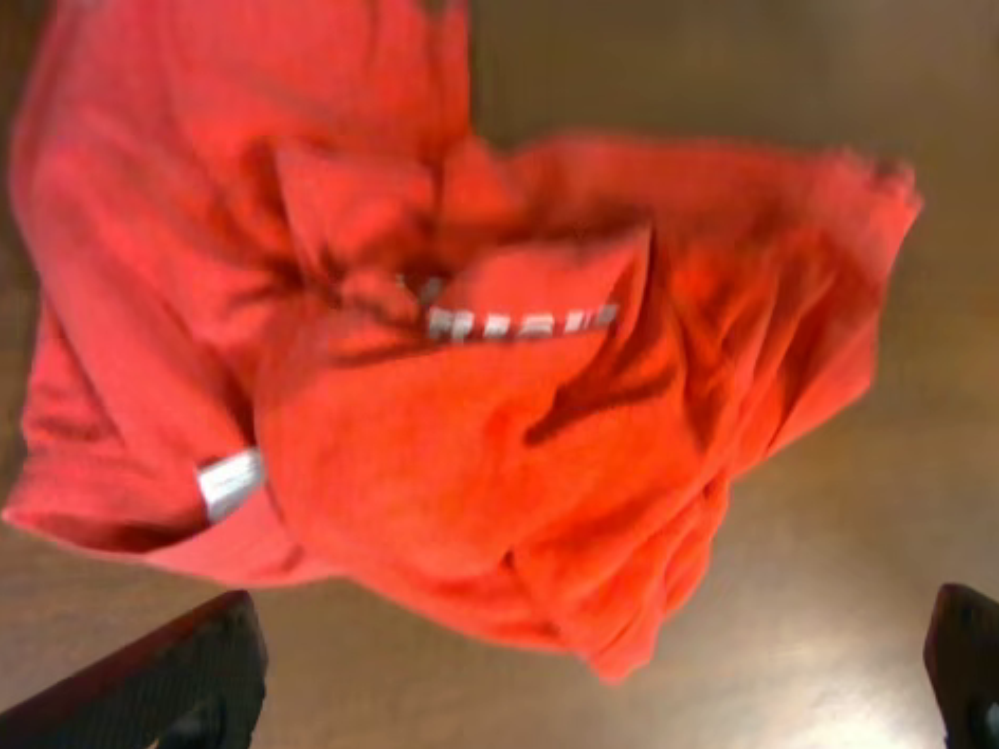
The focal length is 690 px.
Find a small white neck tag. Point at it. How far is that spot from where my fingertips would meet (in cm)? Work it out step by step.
Where the fingertips would meet: pixel (594, 626), depth ≈ 9.5 cm
Small white neck tag: pixel (229, 479), depth ≈ 28.4 cm
Ahead = object depth − fingertip depth = 28.4 − 9.5 = 18.9 cm
Right of the fingertips ≈ -15.4 cm
Down from the fingertips ≈ 0.6 cm
Straight-line distance = √(ahead² + right² + down²) = √(18.9² + (-15.4)² + 0.6²) = 24.4 cm
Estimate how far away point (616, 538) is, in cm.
32.2
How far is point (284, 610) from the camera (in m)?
0.282
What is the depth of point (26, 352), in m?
0.275
